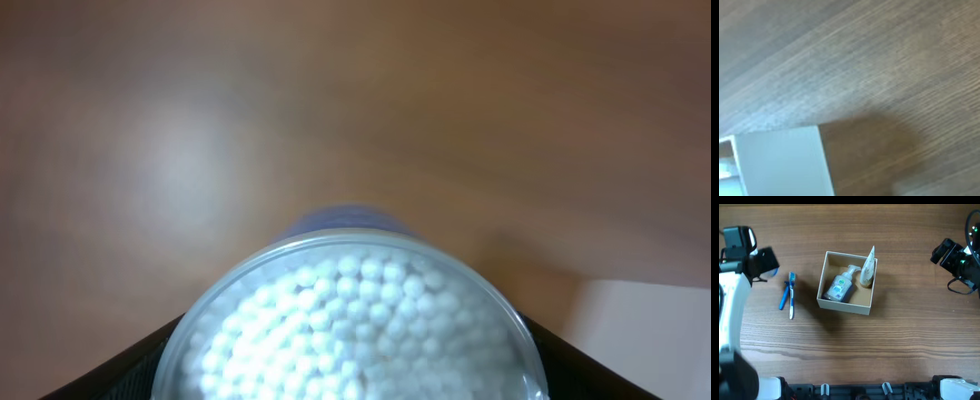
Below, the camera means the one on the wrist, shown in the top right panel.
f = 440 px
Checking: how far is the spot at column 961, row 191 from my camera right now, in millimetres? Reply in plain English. The distance between the lens and the spot at column 961, row 191 is 352 millimetres.
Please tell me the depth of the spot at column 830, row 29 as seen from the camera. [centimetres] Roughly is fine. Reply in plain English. The range from the camera to the spot at column 830, row 29 is 41 centimetres.
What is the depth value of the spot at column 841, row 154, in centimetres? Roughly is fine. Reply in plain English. The z-distance from the camera to the spot at column 841, row 154 is 41 centimetres.
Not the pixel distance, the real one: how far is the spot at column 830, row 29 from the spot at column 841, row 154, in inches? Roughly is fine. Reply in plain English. The vector from the spot at column 830, row 29 to the spot at column 841, row 154 has a length of 5 inches.
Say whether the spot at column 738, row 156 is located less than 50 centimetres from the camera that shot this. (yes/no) Yes.
